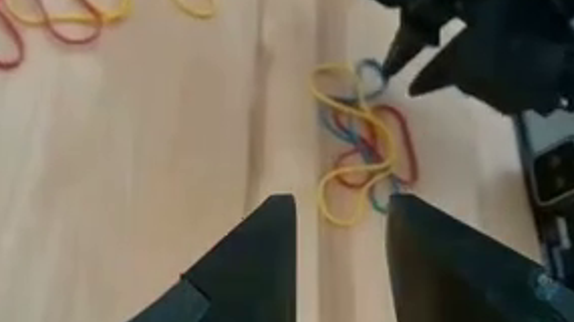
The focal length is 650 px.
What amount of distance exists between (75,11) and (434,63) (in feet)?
0.762

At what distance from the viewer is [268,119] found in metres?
0.414

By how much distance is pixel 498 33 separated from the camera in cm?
35.8

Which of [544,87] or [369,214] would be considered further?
[369,214]

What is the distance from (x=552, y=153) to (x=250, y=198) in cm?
24.3

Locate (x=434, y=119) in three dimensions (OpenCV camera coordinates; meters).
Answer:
(0.110, -0.032, 0.493)

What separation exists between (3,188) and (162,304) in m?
0.274

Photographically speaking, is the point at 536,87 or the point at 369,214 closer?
the point at 536,87

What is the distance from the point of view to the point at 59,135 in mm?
340

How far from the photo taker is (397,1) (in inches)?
14.99

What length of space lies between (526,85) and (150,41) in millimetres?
222

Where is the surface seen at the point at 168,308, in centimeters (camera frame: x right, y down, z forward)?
(-1.2, 1.5, 6.7)

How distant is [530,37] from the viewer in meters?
0.354

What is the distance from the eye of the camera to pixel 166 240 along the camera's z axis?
34.1 cm

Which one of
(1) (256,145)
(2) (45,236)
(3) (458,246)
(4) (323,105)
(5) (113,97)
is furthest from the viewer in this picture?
(4) (323,105)

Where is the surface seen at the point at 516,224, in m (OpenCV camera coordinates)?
(0.166, 0.045, 0.477)

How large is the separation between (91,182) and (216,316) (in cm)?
28.6

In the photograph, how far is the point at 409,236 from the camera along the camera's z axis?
0.093 meters

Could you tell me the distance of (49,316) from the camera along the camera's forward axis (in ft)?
0.972

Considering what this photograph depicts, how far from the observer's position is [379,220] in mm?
417

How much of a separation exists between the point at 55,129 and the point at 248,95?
12.5cm

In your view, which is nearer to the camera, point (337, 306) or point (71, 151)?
point (71, 151)

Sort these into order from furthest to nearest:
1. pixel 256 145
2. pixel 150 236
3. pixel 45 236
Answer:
pixel 256 145 > pixel 150 236 > pixel 45 236
